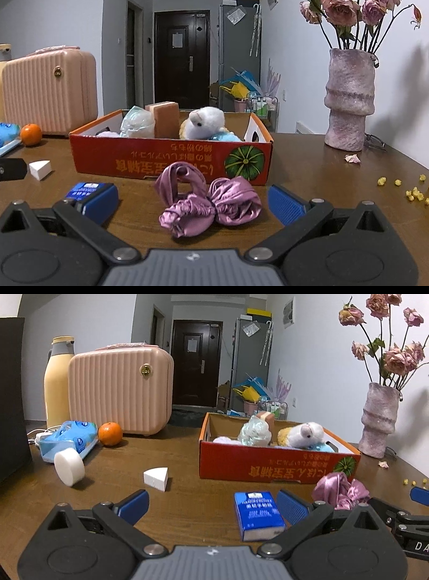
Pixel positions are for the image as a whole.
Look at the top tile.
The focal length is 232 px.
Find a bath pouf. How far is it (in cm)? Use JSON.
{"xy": [137, 123], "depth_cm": 39.0}
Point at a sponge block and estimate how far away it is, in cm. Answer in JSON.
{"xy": [167, 119], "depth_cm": 46.3}
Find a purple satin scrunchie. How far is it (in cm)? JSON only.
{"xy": [209, 205], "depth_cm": 24.9}
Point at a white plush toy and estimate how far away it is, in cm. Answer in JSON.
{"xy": [204, 122], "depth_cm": 38.7}
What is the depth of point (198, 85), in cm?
498.7
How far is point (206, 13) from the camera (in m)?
4.529
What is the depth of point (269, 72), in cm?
240.4
